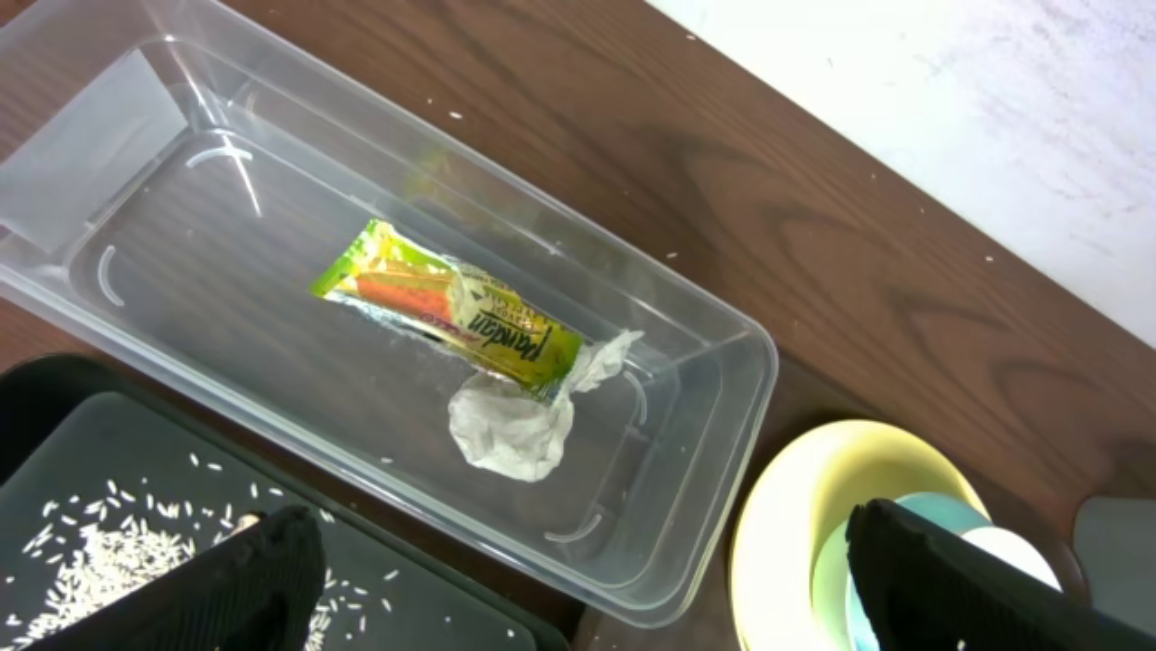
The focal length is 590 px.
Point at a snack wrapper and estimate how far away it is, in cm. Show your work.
Pixel: (439, 297)
Endpoints: (343, 254), (573, 363)
Size in the image = √((573 − 343)² + (363 − 254)²) = 255 px
Physical size ≈ 13.5 cm
Distance from the camera = focal length × physical size ÷ size in the image = 590 × 13.5 ÷ 255 = 31.2 cm
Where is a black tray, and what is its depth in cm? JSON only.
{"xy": [91, 433], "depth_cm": 26.7}
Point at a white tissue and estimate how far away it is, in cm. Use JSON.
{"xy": [508, 427], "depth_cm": 28.8}
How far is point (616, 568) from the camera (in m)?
0.271
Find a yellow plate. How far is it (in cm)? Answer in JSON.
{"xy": [853, 462], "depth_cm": 35.5}
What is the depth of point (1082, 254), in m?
0.432
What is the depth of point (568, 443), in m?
0.322
